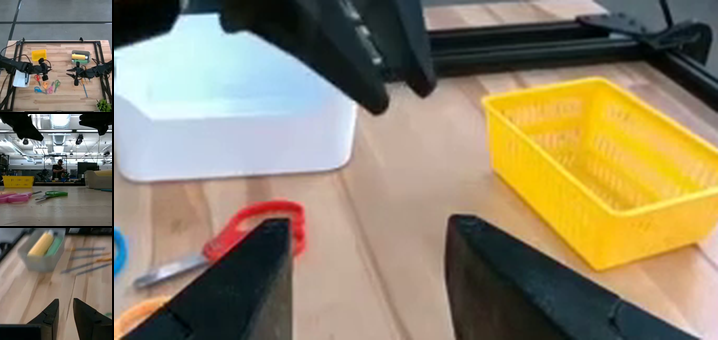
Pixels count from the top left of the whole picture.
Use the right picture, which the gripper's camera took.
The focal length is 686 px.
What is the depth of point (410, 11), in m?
0.25
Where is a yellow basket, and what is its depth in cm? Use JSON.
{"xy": [616, 164], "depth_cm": 51.1}
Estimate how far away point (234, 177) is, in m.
0.52
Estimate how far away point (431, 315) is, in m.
0.40
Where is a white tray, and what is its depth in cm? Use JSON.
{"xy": [228, 116], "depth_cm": 47.9}
